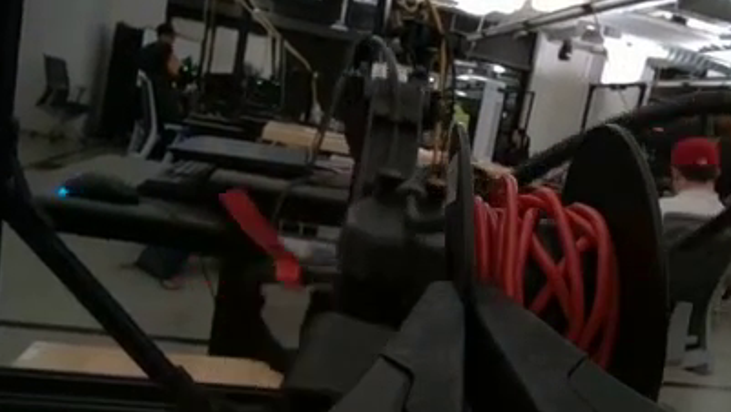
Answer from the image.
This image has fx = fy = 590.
The 3D distance between the spot at column 263, row 148 and the spot at column 680, row 396 comes to 2.81 metres.
The spot at column 55, row 82 appears at a camera distance of 5.14 metres.
The spot at column 55, row 82 and the spot at column 720, row 401 sit about 5.39 metres from each other.
